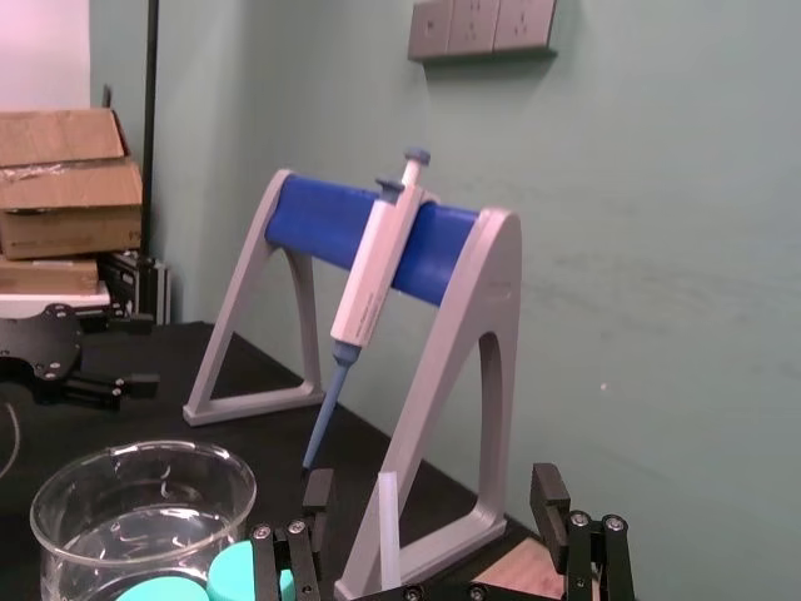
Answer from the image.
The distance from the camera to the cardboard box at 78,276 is 156.1 centimeters.
